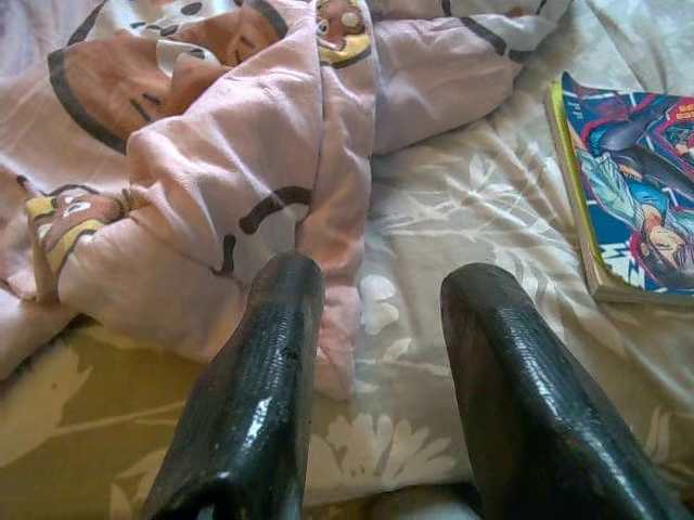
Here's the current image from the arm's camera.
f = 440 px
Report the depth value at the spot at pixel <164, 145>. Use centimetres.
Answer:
Its depth is about 20.8 centimetres.
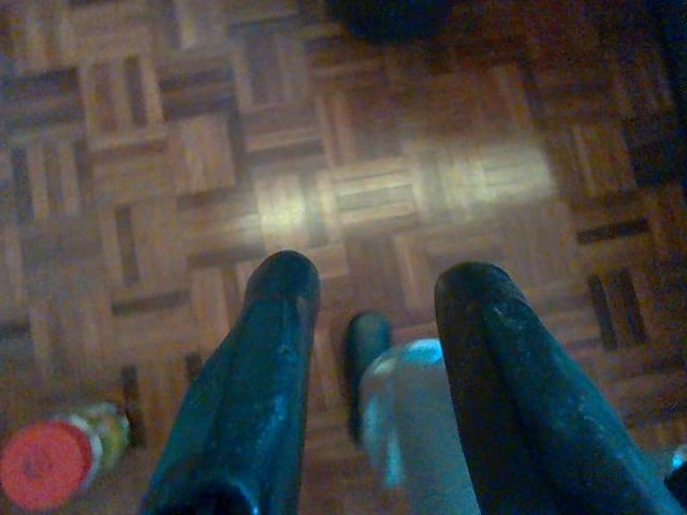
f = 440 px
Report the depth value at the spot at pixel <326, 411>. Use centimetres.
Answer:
Its depth is about 66.3 centimetres.
